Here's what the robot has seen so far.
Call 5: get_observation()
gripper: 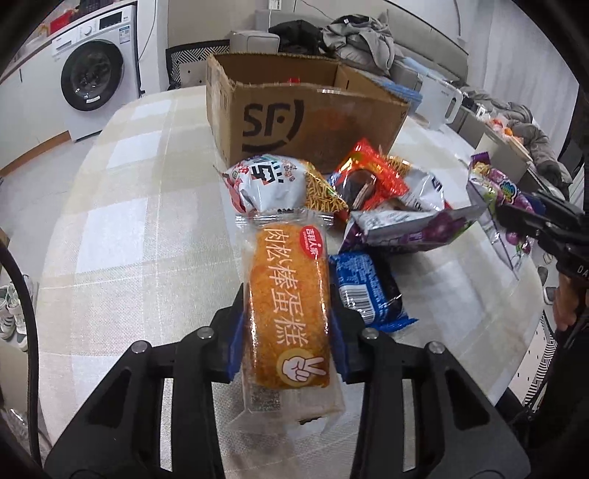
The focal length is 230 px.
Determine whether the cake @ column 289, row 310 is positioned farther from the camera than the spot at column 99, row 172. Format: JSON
{"estimate": false}
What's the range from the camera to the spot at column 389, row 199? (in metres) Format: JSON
{"estimate_m": 0.216}
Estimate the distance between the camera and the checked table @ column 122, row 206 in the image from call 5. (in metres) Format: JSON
{"estimate_m": 0.232}
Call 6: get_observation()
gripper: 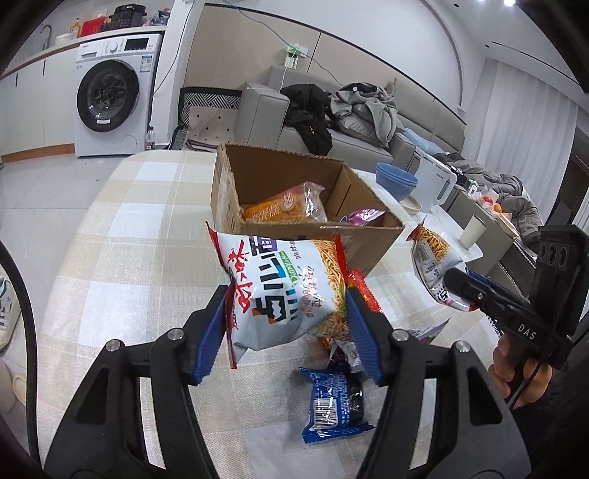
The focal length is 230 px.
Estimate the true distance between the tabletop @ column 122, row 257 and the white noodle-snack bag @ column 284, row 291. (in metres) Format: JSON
{"estimate_m": 0.287}
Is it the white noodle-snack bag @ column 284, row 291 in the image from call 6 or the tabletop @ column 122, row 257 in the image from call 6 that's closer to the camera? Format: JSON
{"estimate": "white noodle-snack bag"}
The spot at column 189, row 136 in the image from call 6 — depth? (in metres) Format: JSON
{"estimate_m": 2.151}
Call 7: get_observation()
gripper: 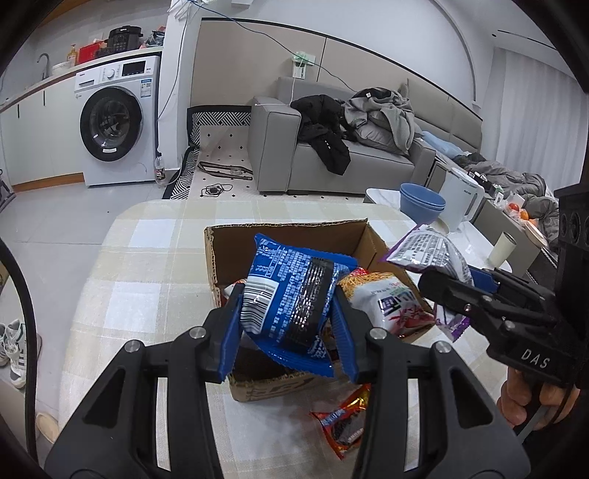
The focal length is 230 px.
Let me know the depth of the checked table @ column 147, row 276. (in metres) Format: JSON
{"estimate_m": 0.349}
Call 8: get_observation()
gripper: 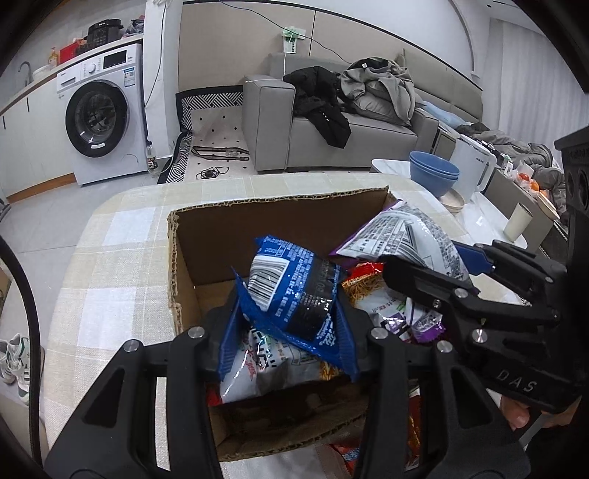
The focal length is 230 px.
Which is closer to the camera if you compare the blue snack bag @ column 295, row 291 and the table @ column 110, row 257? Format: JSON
{"estimate": "blue snack bag"}
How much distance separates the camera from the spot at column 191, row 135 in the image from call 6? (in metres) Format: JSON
{"estimate_m": 2.180}
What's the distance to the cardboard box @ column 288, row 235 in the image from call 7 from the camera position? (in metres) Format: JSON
{"estimate_m": 0.328}
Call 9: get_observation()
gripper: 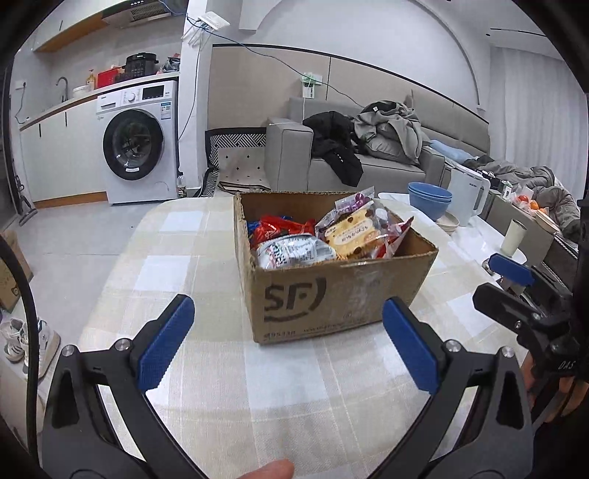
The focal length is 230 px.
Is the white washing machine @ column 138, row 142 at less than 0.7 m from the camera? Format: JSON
{"estimate": false}
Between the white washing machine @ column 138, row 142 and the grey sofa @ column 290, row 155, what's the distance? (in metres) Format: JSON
{"estimate_m": 1.382}
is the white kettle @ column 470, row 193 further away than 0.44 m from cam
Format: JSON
{"estimate": true}
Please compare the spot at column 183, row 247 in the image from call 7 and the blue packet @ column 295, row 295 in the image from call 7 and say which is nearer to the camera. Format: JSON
{"estimate": "blue packet @ column 295, row 295 in the image from call 7"}
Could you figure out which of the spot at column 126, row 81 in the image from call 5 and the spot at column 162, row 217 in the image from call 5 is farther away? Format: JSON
{"estimate": "spot at column 126, row 81 in the image from call 5"}
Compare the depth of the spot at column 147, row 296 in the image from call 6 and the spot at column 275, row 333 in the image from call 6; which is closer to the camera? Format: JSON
{"estimate": "spot at column 275, row 333 in the image from call 6"}
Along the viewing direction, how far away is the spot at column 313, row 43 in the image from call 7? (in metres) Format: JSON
{"estimate_m": 1.792}
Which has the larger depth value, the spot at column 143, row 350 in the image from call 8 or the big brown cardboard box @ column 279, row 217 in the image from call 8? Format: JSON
{"estimate": "big brown cardboard box @ column 279, row 217 in the image from call 8"}
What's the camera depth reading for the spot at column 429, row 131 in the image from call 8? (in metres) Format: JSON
{"estimate_m": 1.833}
